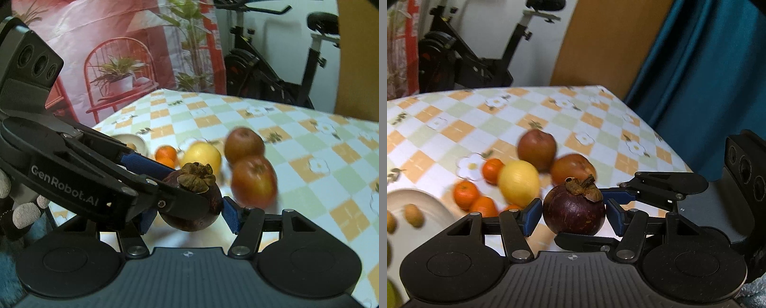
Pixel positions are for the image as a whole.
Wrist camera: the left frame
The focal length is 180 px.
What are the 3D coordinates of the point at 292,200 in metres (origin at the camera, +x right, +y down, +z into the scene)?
(0.137, 0.058, 0.196)

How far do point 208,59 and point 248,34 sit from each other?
33.3 cm

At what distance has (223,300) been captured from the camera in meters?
0.033

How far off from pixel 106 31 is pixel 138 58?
25.3cm

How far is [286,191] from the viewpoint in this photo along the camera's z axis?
0.210 metres

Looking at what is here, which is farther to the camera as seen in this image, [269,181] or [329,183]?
[329,183]

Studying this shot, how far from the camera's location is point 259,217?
8.6 cm

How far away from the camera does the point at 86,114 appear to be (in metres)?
0.864

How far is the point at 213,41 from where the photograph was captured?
987mm

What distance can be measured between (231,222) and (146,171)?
9.8 cm

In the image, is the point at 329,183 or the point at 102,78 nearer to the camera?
the point at 329,183

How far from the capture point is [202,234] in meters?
0.190

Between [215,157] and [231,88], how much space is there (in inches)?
47.02

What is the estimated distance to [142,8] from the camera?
0.699 meters

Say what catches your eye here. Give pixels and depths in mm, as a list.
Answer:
- mangosteen (214, 200): 128 mm

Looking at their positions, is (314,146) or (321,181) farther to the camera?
(314,146)

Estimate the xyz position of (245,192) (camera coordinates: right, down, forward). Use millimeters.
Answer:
(61, 38, 180)

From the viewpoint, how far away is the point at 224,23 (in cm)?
120.1
